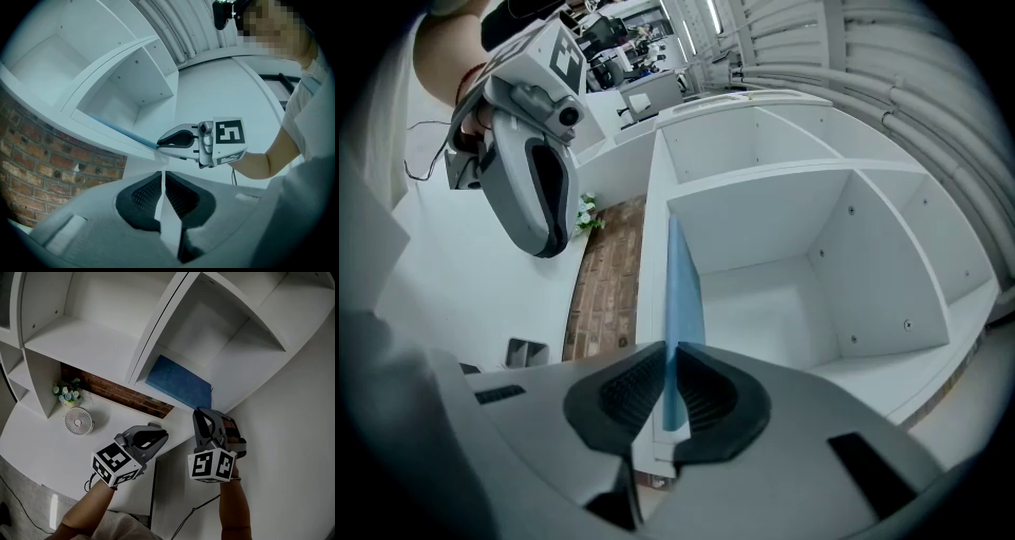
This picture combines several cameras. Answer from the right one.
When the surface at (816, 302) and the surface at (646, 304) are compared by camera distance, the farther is the surface at (816, 302).
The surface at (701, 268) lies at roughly 37.9 cm from the camera.
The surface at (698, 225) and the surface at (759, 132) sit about 46.0 cm from each other.
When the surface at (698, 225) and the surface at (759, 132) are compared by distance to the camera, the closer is the surface at (698, 225).
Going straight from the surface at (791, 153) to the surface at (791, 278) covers 30.0 cm.
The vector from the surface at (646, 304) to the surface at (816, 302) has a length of 37.1 cm.
